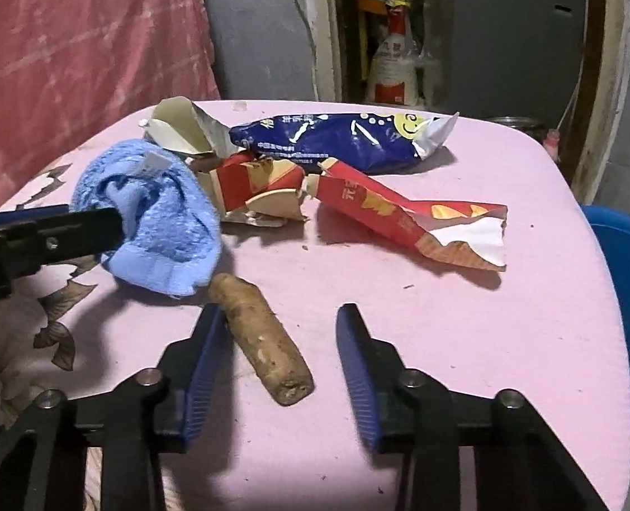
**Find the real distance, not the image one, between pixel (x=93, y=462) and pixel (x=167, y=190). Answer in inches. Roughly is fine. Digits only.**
4

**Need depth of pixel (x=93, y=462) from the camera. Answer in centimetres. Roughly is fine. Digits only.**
8

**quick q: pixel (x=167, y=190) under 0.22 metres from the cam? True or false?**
True

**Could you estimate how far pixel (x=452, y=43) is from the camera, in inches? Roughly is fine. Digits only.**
33

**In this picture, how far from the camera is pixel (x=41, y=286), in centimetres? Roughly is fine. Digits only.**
15

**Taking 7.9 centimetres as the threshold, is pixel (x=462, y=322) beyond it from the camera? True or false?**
True

